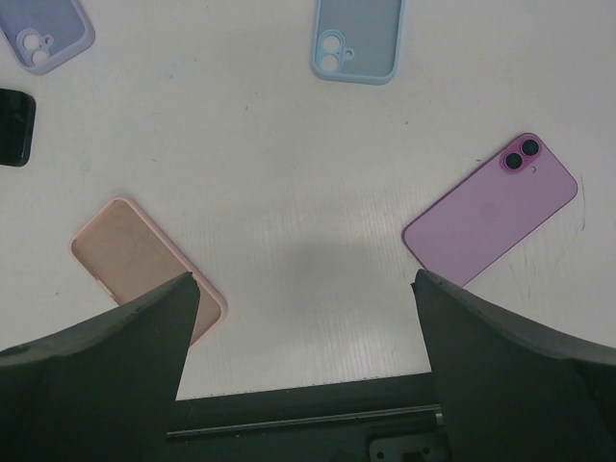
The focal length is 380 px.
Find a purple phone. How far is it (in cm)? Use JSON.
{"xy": [523, 185], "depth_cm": 32.2}
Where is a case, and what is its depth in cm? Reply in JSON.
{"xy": [367, 26], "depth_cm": 33.3}
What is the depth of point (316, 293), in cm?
34.0
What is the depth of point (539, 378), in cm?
7.0
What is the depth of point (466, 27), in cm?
33.0
